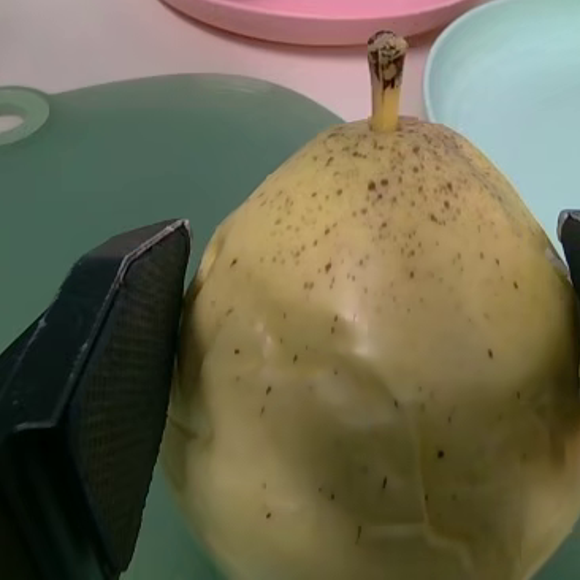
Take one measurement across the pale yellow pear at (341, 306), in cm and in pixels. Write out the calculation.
True size ≈ 5.5 cm
Endpoints: (186, 306), (576, 306)
Size in pixels = 576 − 186 = 390 px
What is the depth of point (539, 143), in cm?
23.1
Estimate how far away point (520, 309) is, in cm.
7.8
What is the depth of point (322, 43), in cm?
26.7
